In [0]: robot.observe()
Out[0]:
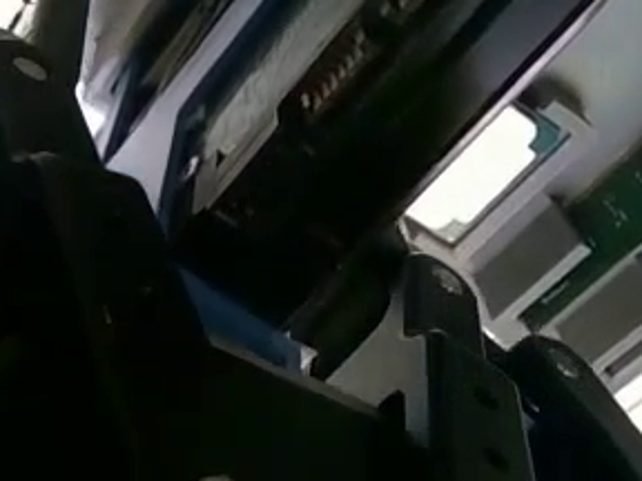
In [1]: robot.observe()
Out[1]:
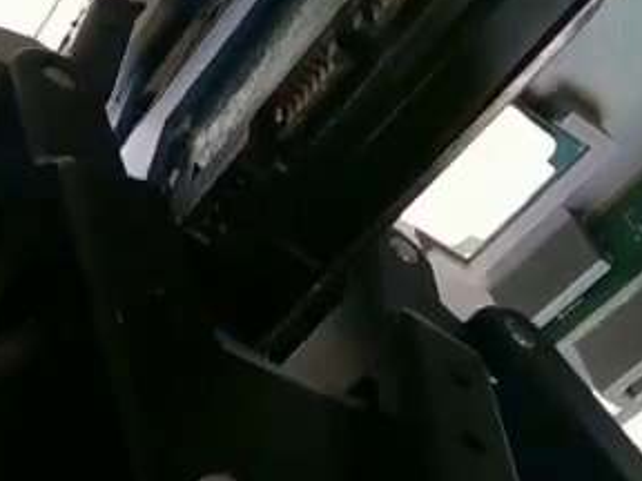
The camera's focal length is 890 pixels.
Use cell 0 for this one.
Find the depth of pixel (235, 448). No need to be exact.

76 mm

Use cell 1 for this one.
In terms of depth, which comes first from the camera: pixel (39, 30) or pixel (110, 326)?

pixel (110, 326)

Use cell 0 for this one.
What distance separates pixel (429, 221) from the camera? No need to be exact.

261 mm

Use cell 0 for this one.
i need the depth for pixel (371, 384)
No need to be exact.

113 mm

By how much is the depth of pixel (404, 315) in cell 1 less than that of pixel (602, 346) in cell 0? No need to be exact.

175 mm

